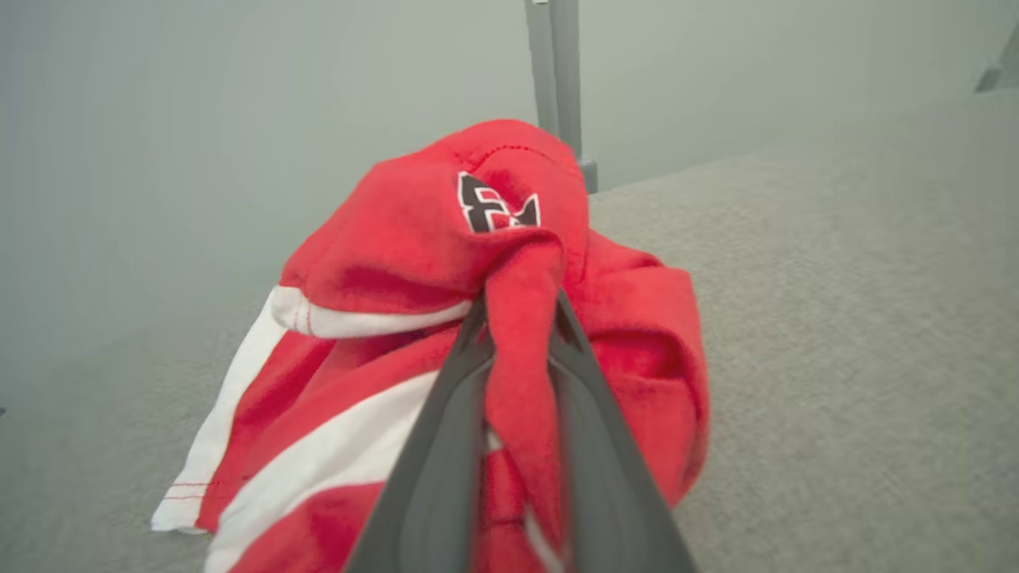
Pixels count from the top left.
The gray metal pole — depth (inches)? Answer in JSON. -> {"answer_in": 19.1}
